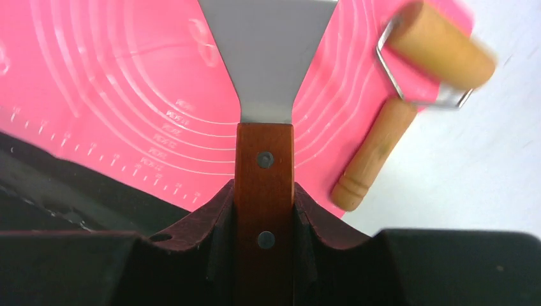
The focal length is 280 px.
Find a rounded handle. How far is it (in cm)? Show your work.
Location: (397, 114)
Opposite edges: (338, 207), (405, 101)
Apparent span = sqrt((405 - 338)**2 + (207 - 101)**2) = 125 px
Physical span ~ 11.7 cm
Distance from the camera = focal length * physical span / apparent span = 280 * 11.7 / 125 = 26.2 cm
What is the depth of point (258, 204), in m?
0.108
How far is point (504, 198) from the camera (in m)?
0.349
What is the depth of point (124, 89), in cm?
21.8
